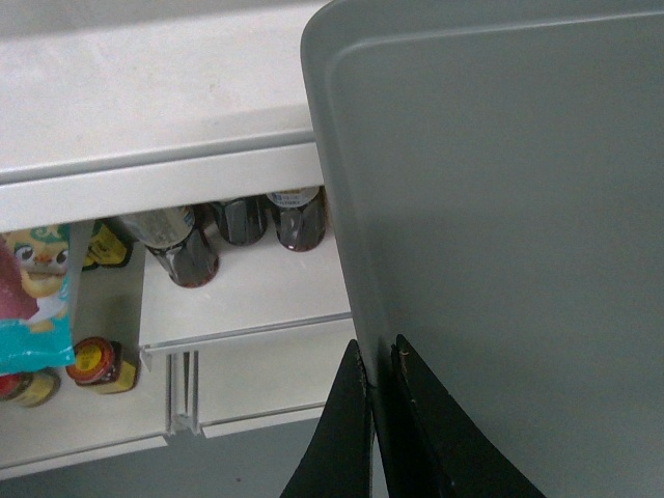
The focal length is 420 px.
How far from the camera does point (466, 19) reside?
15.9cm

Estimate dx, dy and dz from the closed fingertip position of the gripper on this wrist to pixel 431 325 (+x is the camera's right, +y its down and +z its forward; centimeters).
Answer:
(1.5, -0.5, 0.7)

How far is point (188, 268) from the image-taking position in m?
0.509

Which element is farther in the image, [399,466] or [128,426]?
[128,426]

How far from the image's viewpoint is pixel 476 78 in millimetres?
149

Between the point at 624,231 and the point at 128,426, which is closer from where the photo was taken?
the point at 624,231

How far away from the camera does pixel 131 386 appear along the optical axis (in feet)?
2.380

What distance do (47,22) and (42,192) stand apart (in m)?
0.175

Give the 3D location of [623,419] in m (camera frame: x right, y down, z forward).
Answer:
(0.067, 0.038, 0.096)

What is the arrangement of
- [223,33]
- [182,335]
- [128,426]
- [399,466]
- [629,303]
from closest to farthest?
[399,466] → [629,303] → [223,33] → [182,335] → [128,426]

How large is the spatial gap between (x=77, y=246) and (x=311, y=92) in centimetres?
49.6

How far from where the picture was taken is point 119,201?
26.0cm

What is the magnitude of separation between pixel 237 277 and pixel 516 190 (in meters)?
0.468

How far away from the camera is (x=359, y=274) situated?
4.25 inches

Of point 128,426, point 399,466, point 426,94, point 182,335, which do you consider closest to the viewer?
point 399,466

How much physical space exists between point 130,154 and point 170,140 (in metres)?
0.025

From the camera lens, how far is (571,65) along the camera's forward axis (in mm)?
152

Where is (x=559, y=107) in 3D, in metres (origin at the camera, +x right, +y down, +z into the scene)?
(0.076, -0.051, 0.142)

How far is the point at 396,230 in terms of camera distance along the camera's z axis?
4.74 inches

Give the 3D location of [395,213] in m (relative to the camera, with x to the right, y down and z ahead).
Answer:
(0.017, -0.012, 0.123)

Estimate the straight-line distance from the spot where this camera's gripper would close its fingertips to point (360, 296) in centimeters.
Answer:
1.3

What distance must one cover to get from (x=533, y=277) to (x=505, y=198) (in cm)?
2.6

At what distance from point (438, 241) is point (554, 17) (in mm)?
112

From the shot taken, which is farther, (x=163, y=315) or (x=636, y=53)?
(x=163, y=315)

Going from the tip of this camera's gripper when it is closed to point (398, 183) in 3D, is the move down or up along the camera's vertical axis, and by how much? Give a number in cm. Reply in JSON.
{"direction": "up", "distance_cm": 4.5}

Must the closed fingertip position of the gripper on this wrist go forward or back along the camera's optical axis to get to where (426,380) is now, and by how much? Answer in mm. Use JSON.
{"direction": "back", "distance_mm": 19}

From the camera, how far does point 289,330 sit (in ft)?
1.716
